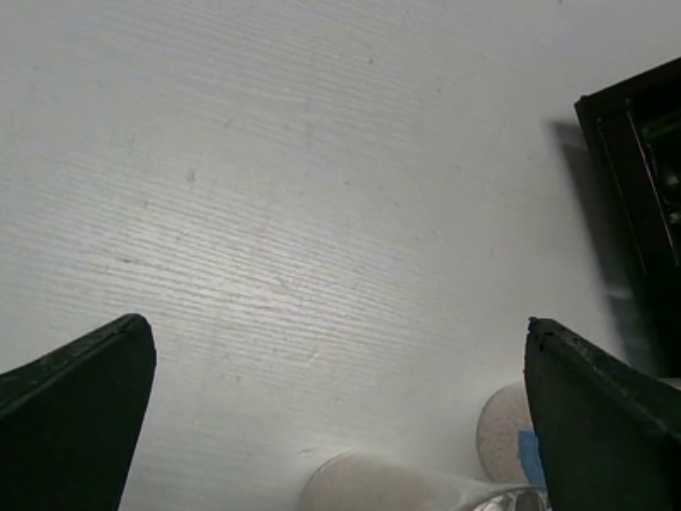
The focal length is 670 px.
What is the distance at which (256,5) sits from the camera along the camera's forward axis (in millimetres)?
358

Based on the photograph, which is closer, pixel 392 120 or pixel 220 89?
pixel 220 89

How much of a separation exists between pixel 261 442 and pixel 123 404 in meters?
0.191

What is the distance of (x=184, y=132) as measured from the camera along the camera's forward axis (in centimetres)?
33.4

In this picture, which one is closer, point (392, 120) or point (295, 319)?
point (295, 319)

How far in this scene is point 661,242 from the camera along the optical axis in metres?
0.351

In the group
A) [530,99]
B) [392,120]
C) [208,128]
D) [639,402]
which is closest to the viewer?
[639,402]

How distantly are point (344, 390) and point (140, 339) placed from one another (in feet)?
0.658

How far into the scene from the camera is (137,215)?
0.320m

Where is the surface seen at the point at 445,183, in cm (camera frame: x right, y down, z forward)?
(5.8, -4.0, 36.9)

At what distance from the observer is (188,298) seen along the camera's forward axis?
31.9cm

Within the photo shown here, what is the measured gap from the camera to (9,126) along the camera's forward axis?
311mm

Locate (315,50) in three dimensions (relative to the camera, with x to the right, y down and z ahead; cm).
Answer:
(-1.3, -11.1, 36.3)

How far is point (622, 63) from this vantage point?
0.422m

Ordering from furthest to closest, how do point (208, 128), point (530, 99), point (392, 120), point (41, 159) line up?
point (530, 99), point (392, 120), point (208, 128), point (41, 159)

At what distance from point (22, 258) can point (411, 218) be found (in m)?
0.190

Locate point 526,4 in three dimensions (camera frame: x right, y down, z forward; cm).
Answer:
(11.5, -15.5, 40.9)

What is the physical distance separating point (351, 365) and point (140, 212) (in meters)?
0.126

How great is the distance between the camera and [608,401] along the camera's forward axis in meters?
0.096

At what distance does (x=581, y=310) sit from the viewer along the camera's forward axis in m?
0.378

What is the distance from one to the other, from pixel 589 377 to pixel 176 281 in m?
0.244

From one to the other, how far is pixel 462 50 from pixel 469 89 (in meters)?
0.024

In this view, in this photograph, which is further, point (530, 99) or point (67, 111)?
point (530, 99)
